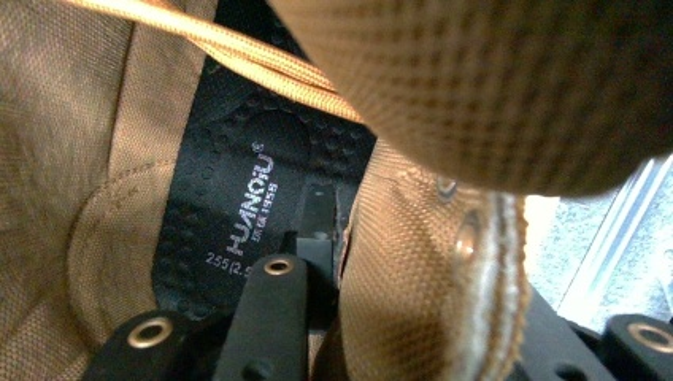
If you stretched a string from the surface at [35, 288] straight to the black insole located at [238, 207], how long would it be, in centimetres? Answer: around 6.9 centimetres
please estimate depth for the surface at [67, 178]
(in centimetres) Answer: around 9.3 centimetres
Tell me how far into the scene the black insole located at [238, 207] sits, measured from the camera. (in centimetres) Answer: around 14.0 centimetres
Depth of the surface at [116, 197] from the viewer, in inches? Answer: around 4.5 inches
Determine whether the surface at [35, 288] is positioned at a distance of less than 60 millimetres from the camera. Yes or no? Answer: no
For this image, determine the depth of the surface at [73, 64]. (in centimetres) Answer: around 8.6 centimetres
